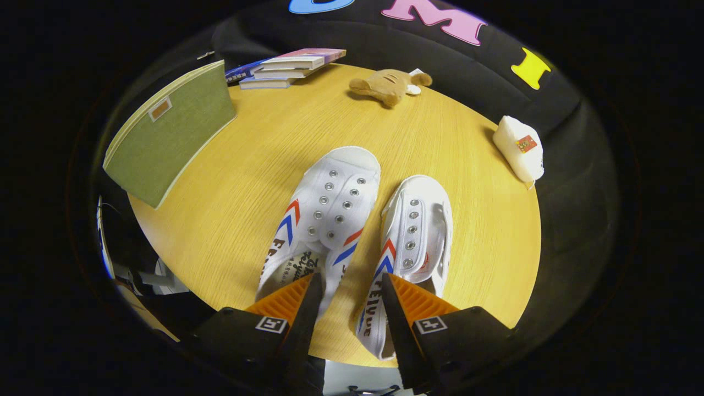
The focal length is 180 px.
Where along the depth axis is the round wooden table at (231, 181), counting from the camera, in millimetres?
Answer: Roughly 218 millimetres.
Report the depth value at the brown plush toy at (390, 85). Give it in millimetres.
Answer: 295 millimetres or so.
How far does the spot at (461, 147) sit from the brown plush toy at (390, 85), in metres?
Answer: Close to 0.21 metres.
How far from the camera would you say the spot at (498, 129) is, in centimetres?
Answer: About 30 centimetres.
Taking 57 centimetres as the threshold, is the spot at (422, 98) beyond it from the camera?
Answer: no
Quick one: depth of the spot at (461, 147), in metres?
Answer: That's 0.31 metres.
